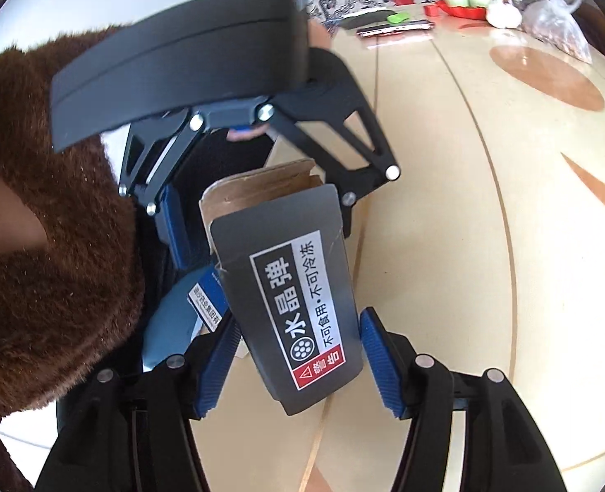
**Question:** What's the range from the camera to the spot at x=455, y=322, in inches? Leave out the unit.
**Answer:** 5.0

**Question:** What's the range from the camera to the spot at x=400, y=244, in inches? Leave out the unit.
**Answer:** 6.5

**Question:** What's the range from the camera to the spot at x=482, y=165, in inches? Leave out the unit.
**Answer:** 6.4

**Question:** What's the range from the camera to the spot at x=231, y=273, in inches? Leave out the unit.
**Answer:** 3.4

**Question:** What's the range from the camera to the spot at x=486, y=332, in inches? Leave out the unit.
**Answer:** 4.5

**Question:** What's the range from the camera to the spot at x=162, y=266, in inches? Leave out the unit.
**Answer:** 16.9

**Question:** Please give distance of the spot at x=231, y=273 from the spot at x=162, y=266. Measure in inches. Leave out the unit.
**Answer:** 16.5

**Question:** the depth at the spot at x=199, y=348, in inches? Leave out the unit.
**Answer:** 3.3

